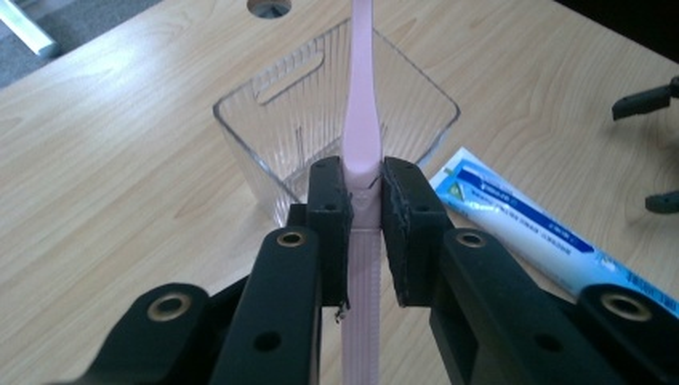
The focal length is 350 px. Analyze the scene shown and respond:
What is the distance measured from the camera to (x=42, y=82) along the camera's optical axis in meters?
0.318

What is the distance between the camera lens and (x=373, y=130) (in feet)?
0.343

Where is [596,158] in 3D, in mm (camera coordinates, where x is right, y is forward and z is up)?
(242, 325, 33)

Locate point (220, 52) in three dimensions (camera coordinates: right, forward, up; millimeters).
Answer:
(-121, 349, 142)

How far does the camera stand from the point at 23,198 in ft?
0.883

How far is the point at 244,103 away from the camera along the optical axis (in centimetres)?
19.2

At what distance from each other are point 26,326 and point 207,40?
28.4 cm

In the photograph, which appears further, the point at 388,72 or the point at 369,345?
the point at 388,72

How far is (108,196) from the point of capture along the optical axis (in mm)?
274

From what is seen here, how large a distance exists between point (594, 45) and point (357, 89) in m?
0.425

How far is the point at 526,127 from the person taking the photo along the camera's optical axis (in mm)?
335

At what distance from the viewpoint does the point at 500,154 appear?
319 mm

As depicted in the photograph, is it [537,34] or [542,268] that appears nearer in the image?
[542,268]

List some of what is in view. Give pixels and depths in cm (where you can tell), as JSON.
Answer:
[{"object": "clear plastic box", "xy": [265, 137]}, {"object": "pink toothbrush", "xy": [361, 121], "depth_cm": 10.6}]

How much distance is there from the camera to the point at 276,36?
36.4cm

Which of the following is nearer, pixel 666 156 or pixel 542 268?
pixel 542 268

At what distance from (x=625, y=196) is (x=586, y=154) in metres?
0.048
